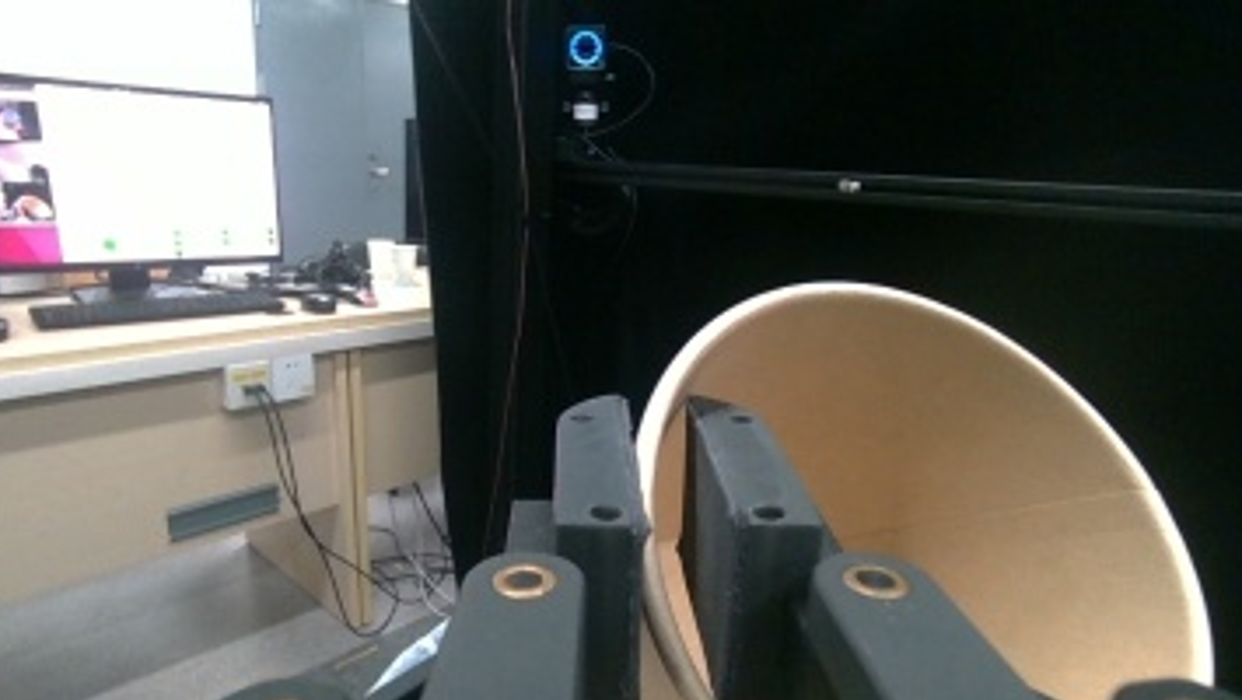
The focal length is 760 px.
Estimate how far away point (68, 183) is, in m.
1.457
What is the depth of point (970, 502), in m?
0.173
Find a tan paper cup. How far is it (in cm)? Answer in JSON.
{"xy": [970, 474], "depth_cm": 17.3}
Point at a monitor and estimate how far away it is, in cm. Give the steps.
Location: (99, 176)
Opposite edges: (85, 266), (104, 85)
Apparent size = sqrt((104 - 85)^2 + (266 - 85)^2) = 182 px
Actual size: about 35.1 cm
Depth = focal length * actual size / apparent size = 760 * 35.1 / 182 = 146.6 cm
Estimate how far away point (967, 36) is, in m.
0.918
